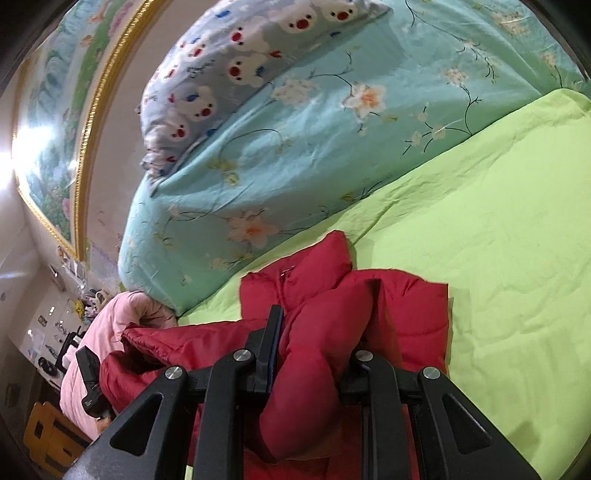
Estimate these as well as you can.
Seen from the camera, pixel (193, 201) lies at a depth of 41.1 cm.
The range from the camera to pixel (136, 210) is 48.3 cm.
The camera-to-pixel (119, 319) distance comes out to 58.7 cm.
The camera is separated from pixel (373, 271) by 29.9 cm.
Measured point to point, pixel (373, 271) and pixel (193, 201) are 35.7 cm apart.
